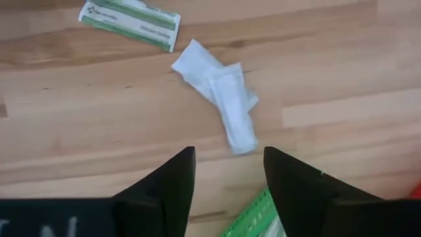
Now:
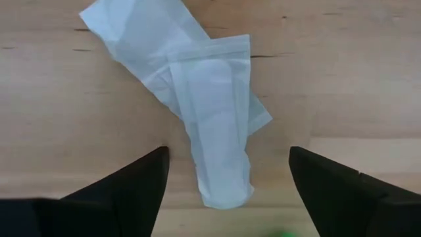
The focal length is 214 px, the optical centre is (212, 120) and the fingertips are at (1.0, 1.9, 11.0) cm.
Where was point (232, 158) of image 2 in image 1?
[243, 119]
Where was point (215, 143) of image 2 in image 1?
[233, 110]
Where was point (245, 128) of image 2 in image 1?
[247, 105]
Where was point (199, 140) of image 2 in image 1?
[226, 112]
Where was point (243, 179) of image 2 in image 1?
[251, 131]
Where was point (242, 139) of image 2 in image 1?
[246, 109]
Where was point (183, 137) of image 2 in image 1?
[217, 114]
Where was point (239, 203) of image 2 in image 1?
[251, 147]
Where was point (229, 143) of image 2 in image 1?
[240, 109]
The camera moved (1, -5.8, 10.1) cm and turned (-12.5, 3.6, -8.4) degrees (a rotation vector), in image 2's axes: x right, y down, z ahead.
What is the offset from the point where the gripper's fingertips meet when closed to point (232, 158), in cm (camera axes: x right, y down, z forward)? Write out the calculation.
Same point in image 1: (243, 119)
Lens distortion: small
Corrected for the turn = (243, 119) rotated by (12.5, -3.6, 8.4) degrees = (233, 76)
Disparity in y = 76 − 158 = -82 px
Pixels from centre = 76 − 120 = -44 px
Depth = (focal length × move down − pixels from centre × move ahead) / disparity = (214 × (-5.8) − (-44) × 10.1) / (-82) = (-1241.2 − (-444.4)) / (-82) = -796.8 / (-82) = 9.7 cm
Right of the camera = (x − centre x) × depth / focal length = (232 − 212) × 9.7 / 214 = 0.9 cm
Down from the camera = (y − centre y) × depth / focal length = (158 − 120) × 9.7 / 214 = 1.7 cm
From the fingertips = (right, down, depth) − fingertips = (0.9, 1.7, 9.7) − (1.0, 1.9, 11.0) = (-0.1, -0.2, -1.3) cm
Between the fingers? yes
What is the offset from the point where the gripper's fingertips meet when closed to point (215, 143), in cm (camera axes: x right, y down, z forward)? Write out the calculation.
Same point in image 1: (233, 110)
Lens distortion: small
Corrected for the turn = (233, 110) rotated by (12.5, -3.6, 8.4) degrees = (225, 65)
Disparity in y = 65 − 143 = -78 px
Pixels from centre = 65 − 120 = -55 px
Depth = (focal length × move down − pixels from centre × move ahead) / disparity = (214 × (-5.8) − (-55) × 10.1) / (-78) = (-1241.2 − (-555.5)) / (-78) = -685.7 / (-78) = 8.8 cm
Right of the camera = (x − centre x) × depth / focal length = (215 − 212) × 8.8 / 214 = 0.1 cm
Down from the camera = (y − centre y) × depth / focal length = (143 − 120) × 8.8 / 214 = 0.9 cm
From the fingertips = (right, down, depth) − fingertips = (0.1, 0.9, 8.8) − (1.0, 1.9, 11.0) = (-0.9, -1.0, -2.2) cm
Between the fingers? maybe
